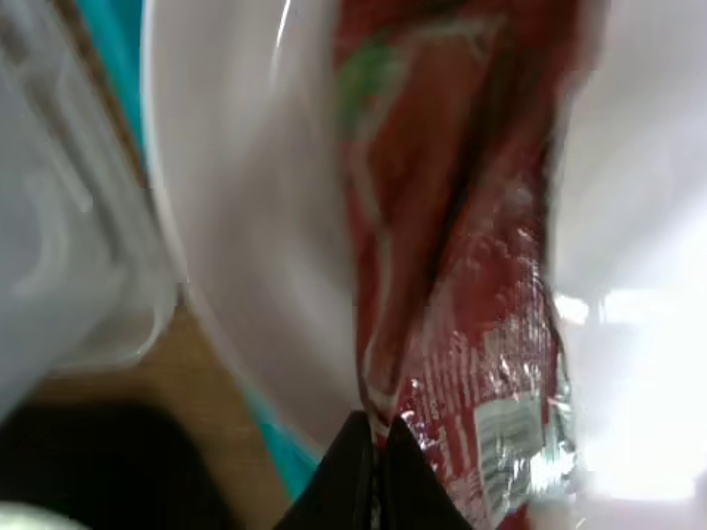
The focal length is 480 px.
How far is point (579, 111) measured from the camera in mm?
81

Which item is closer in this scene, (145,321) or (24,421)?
(145,321)

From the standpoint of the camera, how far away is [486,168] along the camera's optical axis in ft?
0.28

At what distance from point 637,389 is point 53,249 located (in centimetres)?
14.5

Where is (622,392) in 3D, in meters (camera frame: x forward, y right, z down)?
(0.107, 0.062, 0.029)

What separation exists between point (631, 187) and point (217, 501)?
6.48 inches

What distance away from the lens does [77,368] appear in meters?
0.15

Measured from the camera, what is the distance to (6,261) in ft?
0.41

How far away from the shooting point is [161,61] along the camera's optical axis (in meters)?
0.08

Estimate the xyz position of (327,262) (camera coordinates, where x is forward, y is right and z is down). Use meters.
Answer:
(0.106, -0.005, 0.000)

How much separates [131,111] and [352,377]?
7.5cm

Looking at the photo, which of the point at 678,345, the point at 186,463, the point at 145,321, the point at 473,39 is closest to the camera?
the point at 473,39

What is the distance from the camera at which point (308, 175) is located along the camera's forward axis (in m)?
0.10

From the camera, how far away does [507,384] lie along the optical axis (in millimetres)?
100

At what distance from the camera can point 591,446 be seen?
0.379 ft

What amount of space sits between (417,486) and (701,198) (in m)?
0.07

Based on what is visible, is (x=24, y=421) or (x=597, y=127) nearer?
(x=597, y=127)

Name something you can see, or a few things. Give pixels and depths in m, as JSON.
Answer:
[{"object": "red wrapper", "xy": [457, 265], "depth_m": 0.089}]
